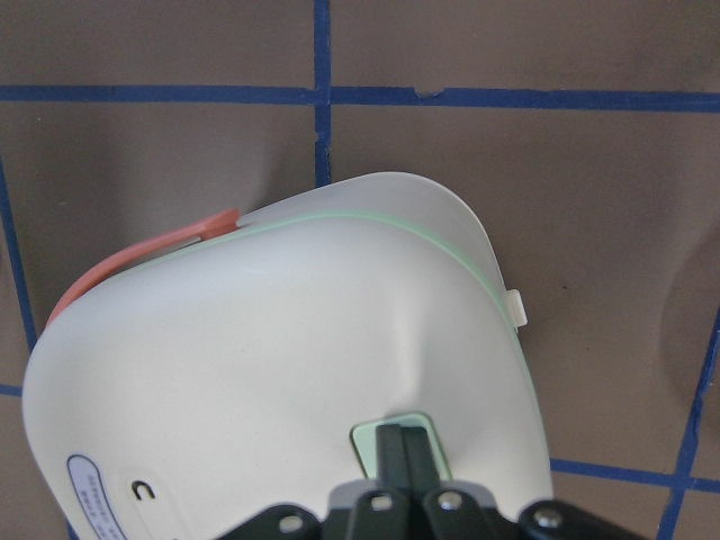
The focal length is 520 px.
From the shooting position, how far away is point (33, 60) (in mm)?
335

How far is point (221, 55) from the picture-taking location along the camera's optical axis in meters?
0.310

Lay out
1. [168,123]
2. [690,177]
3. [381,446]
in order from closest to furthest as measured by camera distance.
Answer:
[381,446] → [690,177] → [168,123]

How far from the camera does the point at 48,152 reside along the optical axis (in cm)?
35.5

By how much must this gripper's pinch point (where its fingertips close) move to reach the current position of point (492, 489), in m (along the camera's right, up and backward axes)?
(0.029, -0.011, -0.004)

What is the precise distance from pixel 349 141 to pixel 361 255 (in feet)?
0.572

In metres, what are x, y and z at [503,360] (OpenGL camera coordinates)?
(0.043, -0.029, -0.162)

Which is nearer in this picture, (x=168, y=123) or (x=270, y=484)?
(x=270, y=484)

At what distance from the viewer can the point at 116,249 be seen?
1.213ft

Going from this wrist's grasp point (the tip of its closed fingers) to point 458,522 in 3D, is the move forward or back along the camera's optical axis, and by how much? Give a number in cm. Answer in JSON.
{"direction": "back", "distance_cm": 5.3}

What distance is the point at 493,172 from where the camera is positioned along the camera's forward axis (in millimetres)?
301

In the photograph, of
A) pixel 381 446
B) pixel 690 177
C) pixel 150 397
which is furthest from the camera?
pixel 690 177

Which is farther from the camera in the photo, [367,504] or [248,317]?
[248,317]

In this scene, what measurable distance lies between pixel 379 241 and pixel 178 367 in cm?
7.4

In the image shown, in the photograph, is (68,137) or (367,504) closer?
(367,504)

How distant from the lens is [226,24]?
30.4 centimetres

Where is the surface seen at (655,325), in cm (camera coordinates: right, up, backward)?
(17.3, -3.5, -31.1)

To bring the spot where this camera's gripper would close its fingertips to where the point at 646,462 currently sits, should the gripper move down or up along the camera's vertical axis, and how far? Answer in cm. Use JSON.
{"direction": "down", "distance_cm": 6.9}

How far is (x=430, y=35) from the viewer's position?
28.5 centimetres

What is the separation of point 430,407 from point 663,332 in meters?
0.225

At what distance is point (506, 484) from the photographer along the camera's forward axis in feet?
0.542

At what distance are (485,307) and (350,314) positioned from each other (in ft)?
0.142

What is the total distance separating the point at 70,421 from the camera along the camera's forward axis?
0.177 metres

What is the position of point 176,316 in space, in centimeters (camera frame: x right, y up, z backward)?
(-5.9, -1.6, -16.2)

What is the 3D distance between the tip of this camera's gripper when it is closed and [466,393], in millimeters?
29

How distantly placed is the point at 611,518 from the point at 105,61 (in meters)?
0.453
